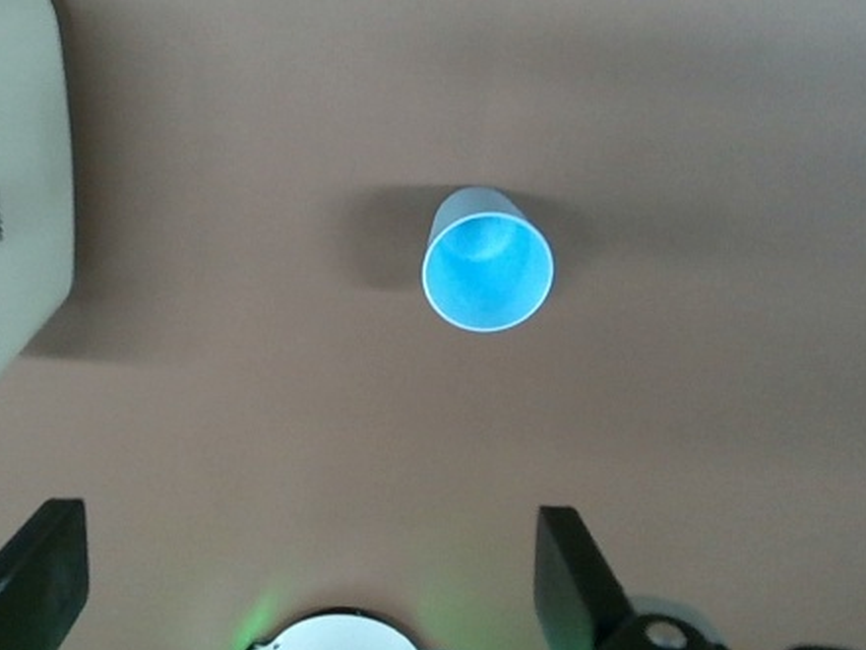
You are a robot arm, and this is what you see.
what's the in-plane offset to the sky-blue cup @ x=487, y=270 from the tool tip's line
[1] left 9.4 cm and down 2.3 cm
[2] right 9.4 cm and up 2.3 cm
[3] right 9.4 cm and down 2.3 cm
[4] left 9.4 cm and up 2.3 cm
[2] right 9.4 cm and up 2.3 cm
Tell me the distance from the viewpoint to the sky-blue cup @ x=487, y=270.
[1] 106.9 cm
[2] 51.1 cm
[2] 51.1 cm
